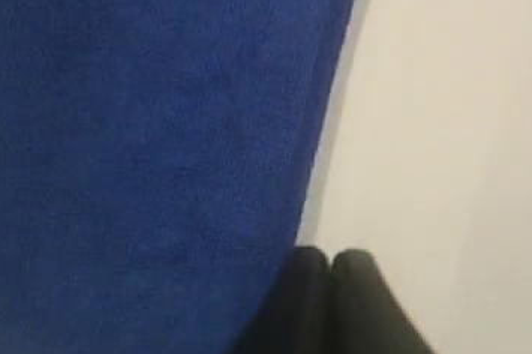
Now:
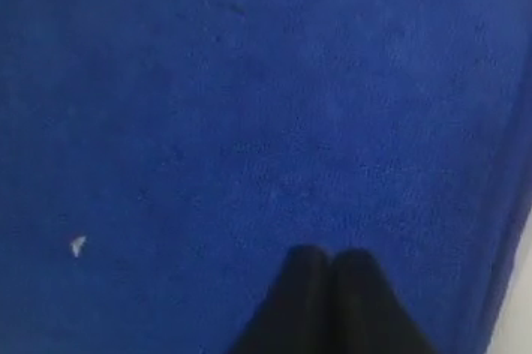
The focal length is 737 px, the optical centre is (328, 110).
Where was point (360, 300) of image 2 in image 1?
on the gripper
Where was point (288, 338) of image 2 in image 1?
on the gripper
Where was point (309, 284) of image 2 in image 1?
on the gripper
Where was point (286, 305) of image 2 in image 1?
on the gripper
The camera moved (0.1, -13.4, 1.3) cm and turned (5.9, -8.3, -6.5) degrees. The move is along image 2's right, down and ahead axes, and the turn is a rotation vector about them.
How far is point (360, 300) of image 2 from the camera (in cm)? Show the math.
In image 1: it moves with the camera, so can't triangulate
Estimated depth ≈ 9.7 cm
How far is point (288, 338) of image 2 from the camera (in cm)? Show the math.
In image 1: it moves with the camera, so can't triangulate
Estimated depth ≈ 8.8 cm
